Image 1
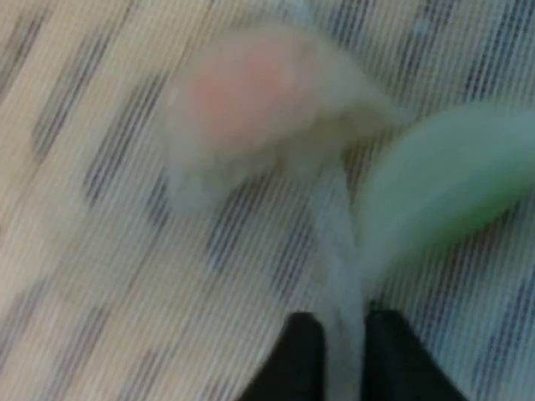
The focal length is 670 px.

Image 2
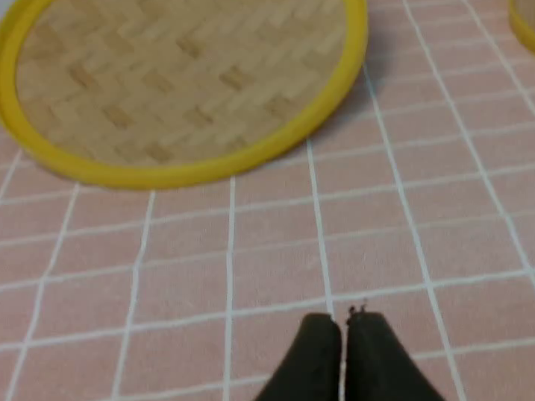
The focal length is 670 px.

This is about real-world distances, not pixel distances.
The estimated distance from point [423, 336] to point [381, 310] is 2.4cm.
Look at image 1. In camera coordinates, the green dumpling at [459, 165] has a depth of 11.8cm.
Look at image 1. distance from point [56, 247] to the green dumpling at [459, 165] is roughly 7.7cm
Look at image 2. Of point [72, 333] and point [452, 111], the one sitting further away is point [452, 111].
